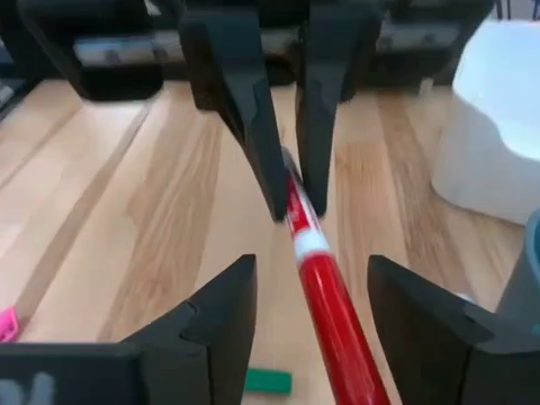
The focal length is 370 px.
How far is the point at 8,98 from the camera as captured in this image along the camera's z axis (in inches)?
14.85

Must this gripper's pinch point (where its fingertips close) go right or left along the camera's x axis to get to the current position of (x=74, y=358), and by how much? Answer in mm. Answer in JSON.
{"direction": "left", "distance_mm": 32}

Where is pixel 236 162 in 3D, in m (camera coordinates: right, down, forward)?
(-0.027, -0.033, 0.299)

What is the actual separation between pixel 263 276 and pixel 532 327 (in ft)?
0.448

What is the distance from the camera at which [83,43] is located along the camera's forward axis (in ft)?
0.485

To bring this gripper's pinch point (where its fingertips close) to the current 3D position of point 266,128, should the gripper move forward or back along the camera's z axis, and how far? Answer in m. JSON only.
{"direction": "forward", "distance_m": 0.027}

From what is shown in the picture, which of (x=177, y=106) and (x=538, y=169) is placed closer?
(x=538, y=169)

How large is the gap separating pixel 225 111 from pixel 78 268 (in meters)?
0.152

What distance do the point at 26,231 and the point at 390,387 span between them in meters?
0.252

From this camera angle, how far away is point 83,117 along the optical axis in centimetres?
35.4

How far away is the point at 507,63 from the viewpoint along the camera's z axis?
0.287 meters

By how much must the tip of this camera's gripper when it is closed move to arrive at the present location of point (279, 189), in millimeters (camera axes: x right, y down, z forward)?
(-9, -24, 24)

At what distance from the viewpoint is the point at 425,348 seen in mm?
71

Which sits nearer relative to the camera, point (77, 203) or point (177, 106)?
point (77, 203)

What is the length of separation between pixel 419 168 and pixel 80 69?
240 mm

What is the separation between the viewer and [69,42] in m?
0.144

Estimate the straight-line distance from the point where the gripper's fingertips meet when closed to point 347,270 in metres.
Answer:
0.122

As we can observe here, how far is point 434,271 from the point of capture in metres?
0.221

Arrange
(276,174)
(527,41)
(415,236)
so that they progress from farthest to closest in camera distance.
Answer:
1. (527,41)
2. (415,236)
3. (276,174)

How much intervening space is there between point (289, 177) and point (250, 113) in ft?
0.092

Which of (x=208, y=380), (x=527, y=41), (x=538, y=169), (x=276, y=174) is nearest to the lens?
(x=208, y=380)

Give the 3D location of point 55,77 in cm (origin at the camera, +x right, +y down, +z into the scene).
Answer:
(-23.7, -13.9, 40.7)

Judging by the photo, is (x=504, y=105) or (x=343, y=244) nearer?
(x=343, y=244)

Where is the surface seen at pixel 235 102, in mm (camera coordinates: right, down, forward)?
(-13, -37, 136)

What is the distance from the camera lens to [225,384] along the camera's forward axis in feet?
0.228

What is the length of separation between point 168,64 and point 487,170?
0.192m

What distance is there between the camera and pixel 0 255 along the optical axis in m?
0.242
